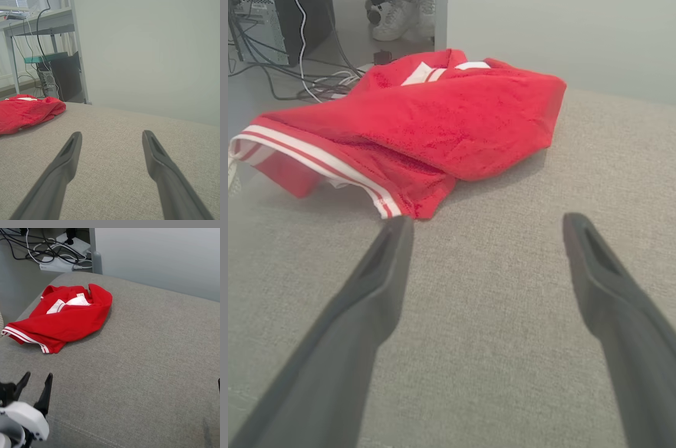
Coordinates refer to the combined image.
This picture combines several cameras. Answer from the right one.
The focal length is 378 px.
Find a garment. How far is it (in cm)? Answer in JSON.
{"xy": [434, 123], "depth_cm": 27.8}
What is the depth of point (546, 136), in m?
0.332
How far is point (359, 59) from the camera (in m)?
1.607
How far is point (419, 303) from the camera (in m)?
0.248
